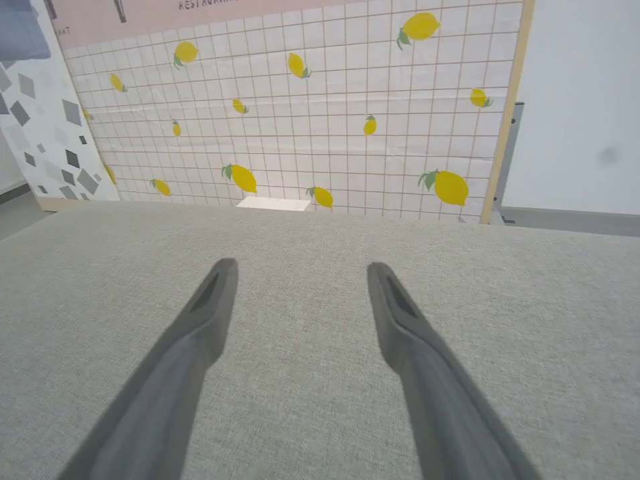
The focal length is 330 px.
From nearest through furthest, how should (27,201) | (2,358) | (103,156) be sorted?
1. (2,358)
2. (103,156)
3. (27,201)

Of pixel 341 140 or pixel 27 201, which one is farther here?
pixel 27 201

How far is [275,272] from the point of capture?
29.5 centimetres

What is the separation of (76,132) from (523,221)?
1405mm

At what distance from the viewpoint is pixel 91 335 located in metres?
0.238

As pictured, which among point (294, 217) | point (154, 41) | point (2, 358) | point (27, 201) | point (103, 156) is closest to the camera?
point (2, 358)

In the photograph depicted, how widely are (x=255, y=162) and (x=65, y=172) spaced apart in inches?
32.05

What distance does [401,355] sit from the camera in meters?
0.083

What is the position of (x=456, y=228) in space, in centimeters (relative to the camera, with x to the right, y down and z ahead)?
(14.2, -1.2, 35.9)

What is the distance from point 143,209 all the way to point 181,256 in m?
0.175

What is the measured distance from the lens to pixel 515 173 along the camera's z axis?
89.5cm

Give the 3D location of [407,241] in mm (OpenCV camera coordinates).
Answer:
(87, 1, 338)

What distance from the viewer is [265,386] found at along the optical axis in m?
0.196

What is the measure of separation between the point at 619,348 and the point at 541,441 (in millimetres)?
95

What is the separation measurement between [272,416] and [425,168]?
706mm

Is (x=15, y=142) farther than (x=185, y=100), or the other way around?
(x=15, y=142)

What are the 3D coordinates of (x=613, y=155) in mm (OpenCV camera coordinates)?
(691, -201, 814)

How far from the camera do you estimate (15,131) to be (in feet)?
3.634

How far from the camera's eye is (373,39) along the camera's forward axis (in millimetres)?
677

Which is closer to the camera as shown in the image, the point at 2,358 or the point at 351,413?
the point at 351,413

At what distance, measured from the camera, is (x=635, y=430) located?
17.0 cm

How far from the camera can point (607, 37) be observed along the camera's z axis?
70.6 cm

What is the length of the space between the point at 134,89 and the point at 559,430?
1.100 metres
